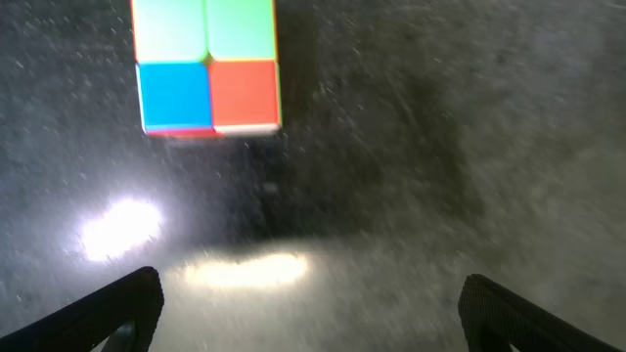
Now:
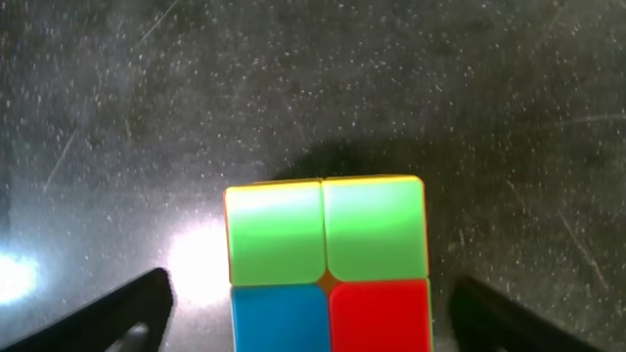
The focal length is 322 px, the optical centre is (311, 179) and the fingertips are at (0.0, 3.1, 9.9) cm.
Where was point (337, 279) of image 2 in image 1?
[214, 59]
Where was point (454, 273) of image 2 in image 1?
[318, 113]
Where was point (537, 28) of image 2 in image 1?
out of view
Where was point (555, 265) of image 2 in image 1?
[383, 109]
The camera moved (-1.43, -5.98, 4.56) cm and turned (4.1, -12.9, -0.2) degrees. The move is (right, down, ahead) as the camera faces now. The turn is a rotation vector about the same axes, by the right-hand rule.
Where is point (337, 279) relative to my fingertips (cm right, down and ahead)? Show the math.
Same point in image 1: (214, 59)
Lens distortion: small
With the camera's turn undone = (214, 59) rotated by (-4.1, 12.9, 0.2) degrees = (291, 89)
Shift in y = 89 − 279 = -190 px
Pixels from centre = 89 − 179 = -90 px
Depth = (focal length × move down − pixels from centre × move ahead) ÷ shift = (322 × (-5.98) − (-90) × 4.56) ÷ (-190) = (-1925.56 − (-410.4)) ÷ (-190) = -1515.16 ÷ (-190) = 8.0 cm
Right of the camera = (x − centre x) × depth ÷ focal length = (337 − 311) × 8.0 ÷ 322 = 0.6 cm
Down from the camera = (y − centre y) × depth ÷ focal length = (279 − 179) × 8.0 ÷ 322 = 2.5 cm
From the fingertips = (right, down, depth) − fingertips = (0.6, 2.5, 8.0) − (0.0, 3.1, 9.9) = (0.6, -0.6, -1.9) cm
Would closing now pinch that exact spot? maybe
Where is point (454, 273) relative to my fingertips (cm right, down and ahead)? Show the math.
Same point in image 1: (318, 113)
Lens distortion: small
With the camera's turn undone = (318, 113) rotated by (-4.1, 12.9, 0.2) degrees = (392, 135)
Shift in y = 135 − 273 = -138 px
Pixels from centre = 135 − 179 = -44 px
Depth = (focal length × move down − pixels from centre × move ahead) ÷ shift = (322 × (-5.98) − (-44) × 4.56) ÷ (-138) = (-1925.56 − (-200.64)) ÷ (-138) = -1724.92 ÷ (-138) = 12.5 cm
Right of the camera = (x − centre x) × depth ÷ focal length = (454 − 311) × 12.5 ÷ 322 = 5.6 cm
Down from the camera = (y − centre y) × depth ÷ focal length = (273 − 179) × 12.5 ÷ 322 = 3.6 cm
From the fingertips = (right, down, depth) − fingertips = (5.6, 3.6, 12.5) − (0.0, 3.1, 9.9) = (5.6, 0.5, 2.6) cm
Would closing now pinch that exact spot? no
